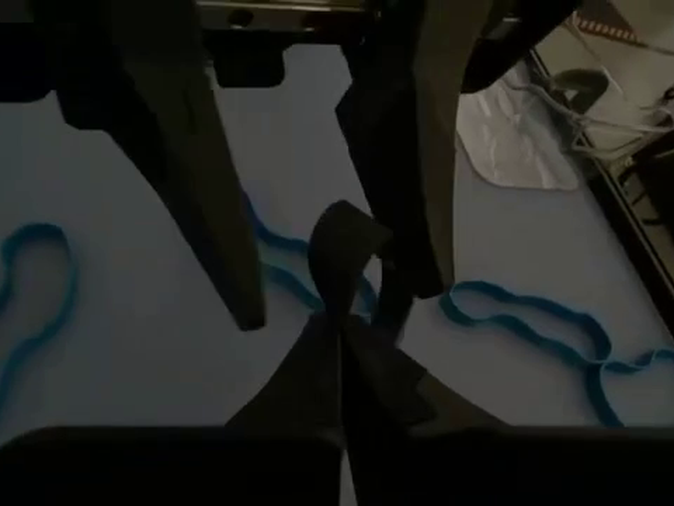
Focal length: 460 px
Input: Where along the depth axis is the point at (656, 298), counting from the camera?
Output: 18.9 in
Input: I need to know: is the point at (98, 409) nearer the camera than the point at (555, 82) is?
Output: Yes
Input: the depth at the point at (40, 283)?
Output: 10.4 in
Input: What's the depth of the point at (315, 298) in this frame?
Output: 12.9 in
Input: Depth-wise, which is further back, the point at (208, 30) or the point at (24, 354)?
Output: The point at (24, 354)
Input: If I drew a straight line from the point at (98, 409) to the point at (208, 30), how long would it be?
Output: 8.4 in
